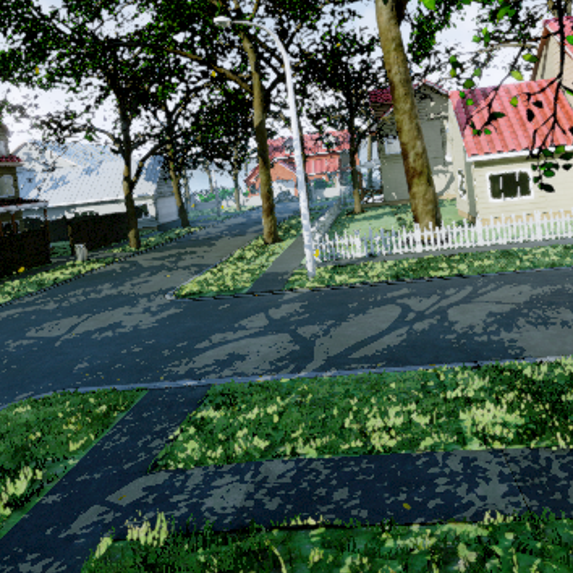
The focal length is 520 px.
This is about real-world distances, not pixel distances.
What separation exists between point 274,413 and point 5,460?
3.89 meters

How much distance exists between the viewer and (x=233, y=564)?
5.45 metres

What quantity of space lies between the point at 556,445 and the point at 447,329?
16.2 ft

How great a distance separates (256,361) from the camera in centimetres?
1093

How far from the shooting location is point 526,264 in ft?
51.8

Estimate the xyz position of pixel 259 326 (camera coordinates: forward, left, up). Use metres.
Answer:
(13.32, 0.63, -0.89)

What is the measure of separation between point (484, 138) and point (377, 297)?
1235 cm

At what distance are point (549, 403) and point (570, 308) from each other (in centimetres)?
516

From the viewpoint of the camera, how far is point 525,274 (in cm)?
1493

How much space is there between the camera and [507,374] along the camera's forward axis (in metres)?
8.47

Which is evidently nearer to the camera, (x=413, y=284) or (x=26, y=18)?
(x=413, y=284)

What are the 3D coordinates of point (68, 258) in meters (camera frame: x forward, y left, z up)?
(32.39, 13.14, 1.96)

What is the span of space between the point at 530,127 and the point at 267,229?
13885mm

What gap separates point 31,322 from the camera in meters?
17.0

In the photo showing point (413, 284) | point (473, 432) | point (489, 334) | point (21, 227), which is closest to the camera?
point (473, 432)

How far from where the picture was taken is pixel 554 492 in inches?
222

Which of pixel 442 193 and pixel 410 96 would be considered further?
pixel 442 193

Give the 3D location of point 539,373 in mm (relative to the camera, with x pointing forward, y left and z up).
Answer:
(8366, -4030, -1317)

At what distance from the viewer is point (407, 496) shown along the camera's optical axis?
19.5ft

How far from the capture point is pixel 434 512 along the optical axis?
5.65m

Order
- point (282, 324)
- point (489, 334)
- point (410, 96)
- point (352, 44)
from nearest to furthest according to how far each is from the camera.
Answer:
point (489, 334)
point (282, 324)
point (410, 96)
point (352, 44)

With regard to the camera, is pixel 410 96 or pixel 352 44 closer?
pixel 410 96

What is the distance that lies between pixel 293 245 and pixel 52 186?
3111cm
